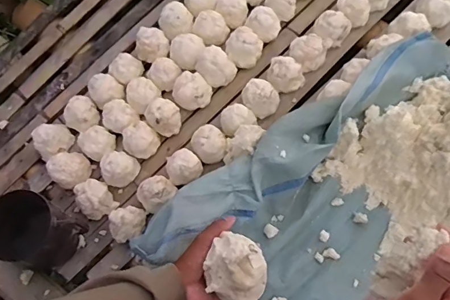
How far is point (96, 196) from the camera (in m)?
0.799
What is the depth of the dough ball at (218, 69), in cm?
88.2
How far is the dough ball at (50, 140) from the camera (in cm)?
88.5
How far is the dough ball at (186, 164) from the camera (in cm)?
82.9
